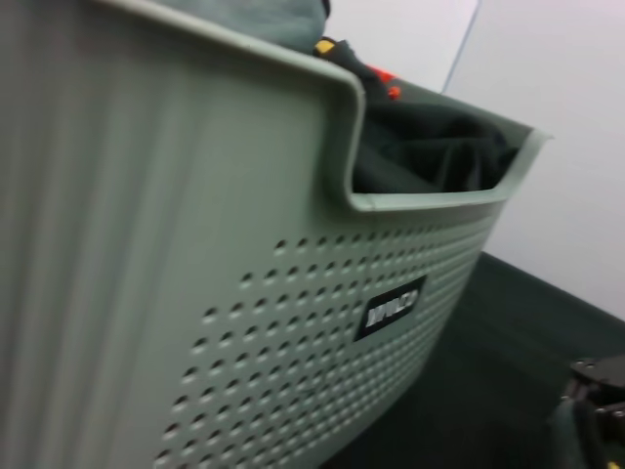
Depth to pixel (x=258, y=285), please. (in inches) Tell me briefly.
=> Roughly 6.8 inches from the viewpoint.
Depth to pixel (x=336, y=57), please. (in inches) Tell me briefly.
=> Roughly 15.6 inches from the viewpoint.
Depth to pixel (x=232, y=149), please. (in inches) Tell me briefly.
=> Roughly 5.5 inches from the viewpoint.
